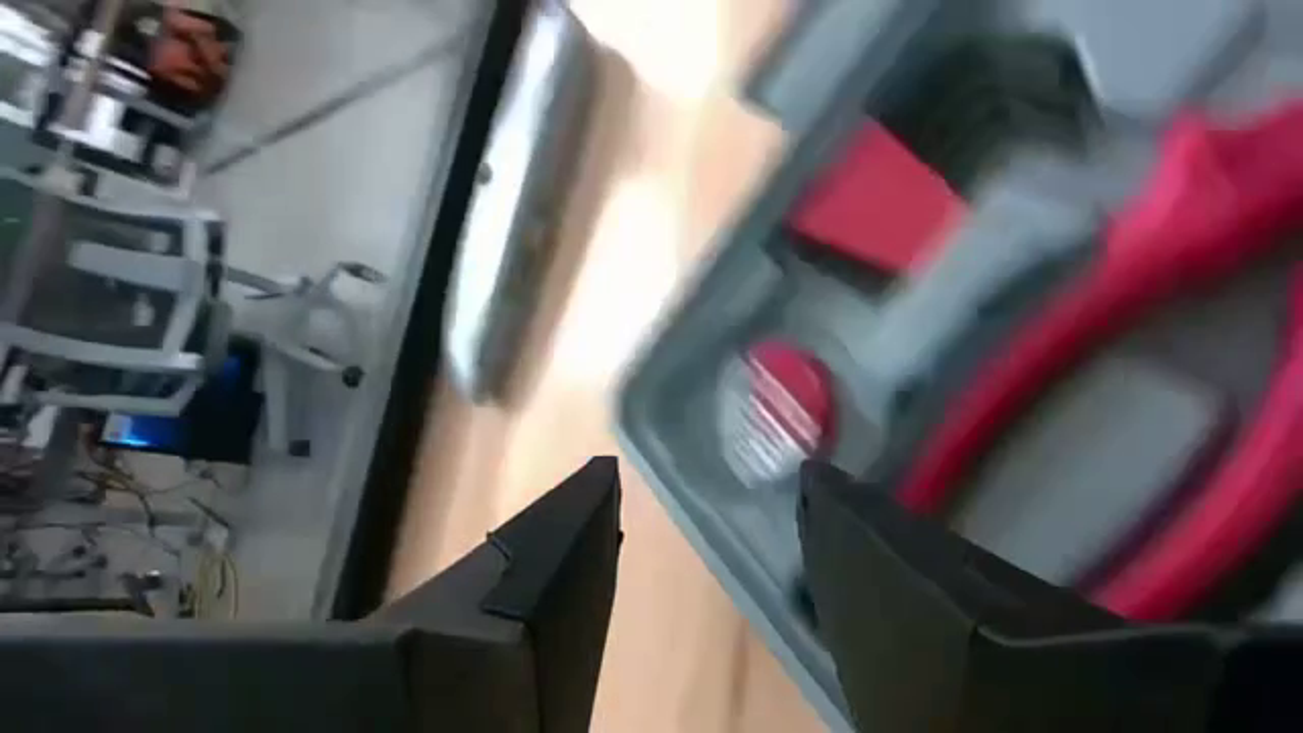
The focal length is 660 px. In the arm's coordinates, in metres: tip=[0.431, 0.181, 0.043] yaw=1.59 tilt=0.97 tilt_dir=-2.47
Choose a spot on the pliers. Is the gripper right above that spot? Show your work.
Pliers: pixel (1214, 214)
Where the gripper would land: (812, 510)
Gap right in the picture ≈ 0.073 m
Gap up in the picture ≈ 0.034 m
Picture right, in the arm's axes = (cos(yaw), sin(yaw)) = (cos(1.59), sin(1.59)) = (-0.019, 1.000)
Picture up, in the arm's axes = (-sin(yaw), cos(yaw)) = (-1.000, -0.019)
Move = gap right · picture right + gap up · picture up = 0.073 · (-0.019, 1.000) + 0.034 · (-1.000, -0.019) = (-0.035, 0.072) m
Target = tip + move = (0.431, 0.181) + (-0.035, 0.072) = (0.396, 0.253) m
Distance to move = √((-0.035)² + 0.072²) = 0.080 m
Lined up (within 0.02 m)? 0.080 ≥ 0.02, so no
